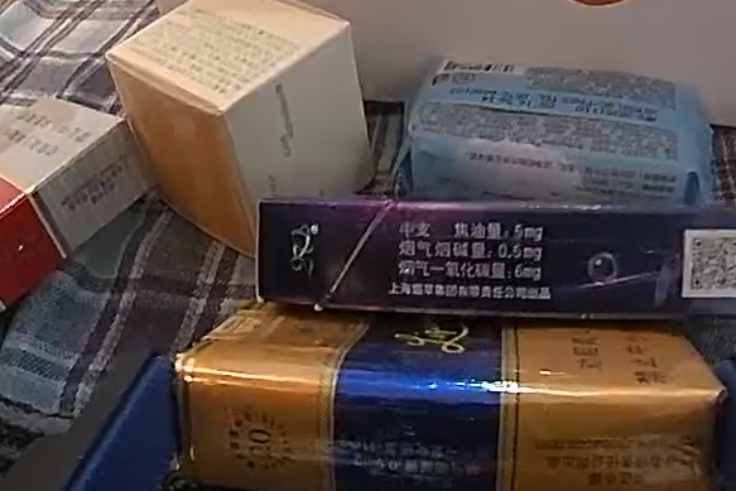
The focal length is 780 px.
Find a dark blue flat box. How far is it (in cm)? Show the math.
Position in the image: (523, 260)
Edge pixels: (518, 318), (521, 204)
Apparent size = √((521 − 518)² + (318 − 204)²) = 114 px
Physical size ≈ 2.0 cm
Depth = focal length × physical size ÷ apparent size = 780 × 2.0 ÷ 114 = 13.7 cm
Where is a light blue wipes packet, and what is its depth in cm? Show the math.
Position in the image: (561, 134)
Edge pixels: (406, 129), (711, 137)
Apparent size = √((711 − 406)² + (137 − 129)²) = 305 px
Physical size ≈ 7.7 cm
Depth = focal length × physical size ÷ apparent size = 780 × 7.7 ÷ 305 = 19.7 cm
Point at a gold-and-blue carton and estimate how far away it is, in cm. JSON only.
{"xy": [453, 418], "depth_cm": 10.4}
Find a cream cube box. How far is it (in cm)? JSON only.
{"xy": [236, 102], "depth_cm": 16.5}
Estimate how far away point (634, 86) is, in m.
0.197
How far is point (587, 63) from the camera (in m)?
0.210
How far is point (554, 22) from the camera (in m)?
0.206
